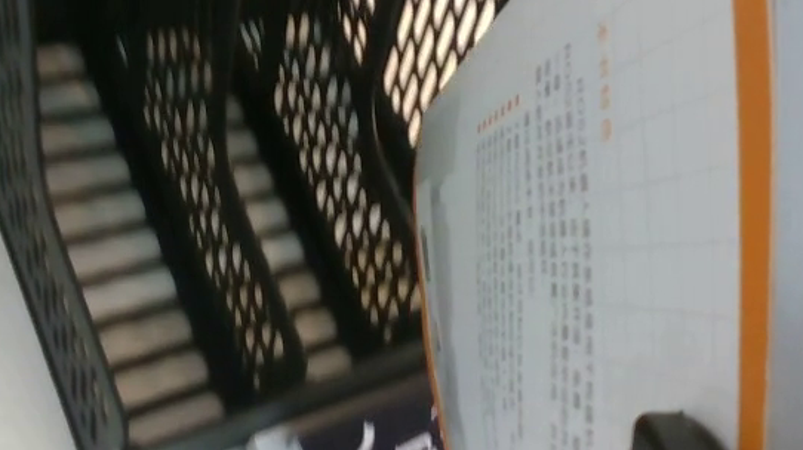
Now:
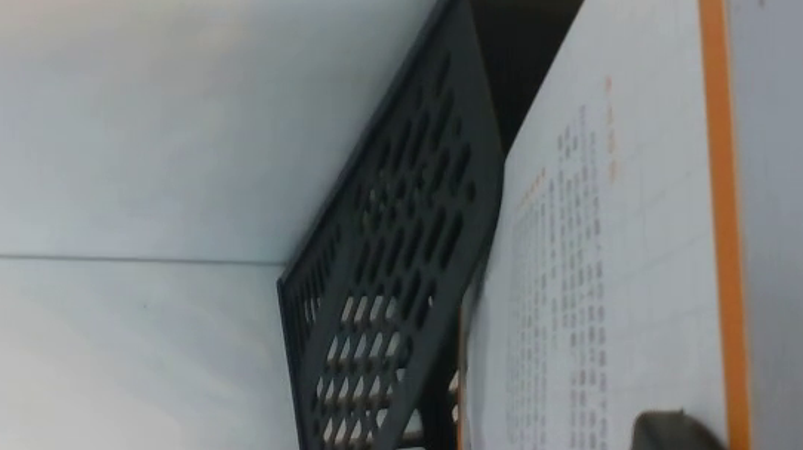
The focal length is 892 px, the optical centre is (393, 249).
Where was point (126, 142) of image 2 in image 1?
out of view
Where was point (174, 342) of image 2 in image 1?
out of view
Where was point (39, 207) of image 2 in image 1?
out of view
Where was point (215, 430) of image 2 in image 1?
out of view
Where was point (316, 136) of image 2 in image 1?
out of view
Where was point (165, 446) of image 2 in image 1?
out of view
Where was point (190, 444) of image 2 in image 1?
out of view
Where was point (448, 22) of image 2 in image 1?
out of view
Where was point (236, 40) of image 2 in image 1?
out of view
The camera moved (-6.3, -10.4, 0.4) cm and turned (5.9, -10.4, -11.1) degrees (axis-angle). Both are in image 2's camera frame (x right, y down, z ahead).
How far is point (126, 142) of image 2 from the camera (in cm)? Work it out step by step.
Same point in image 1: out of view, so can't triangulate
Depth ≈ 41.8 cm
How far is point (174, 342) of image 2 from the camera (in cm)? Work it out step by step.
Same point in image 1: out of view, so can't triangulate
Depth ≈ 53.3 cm
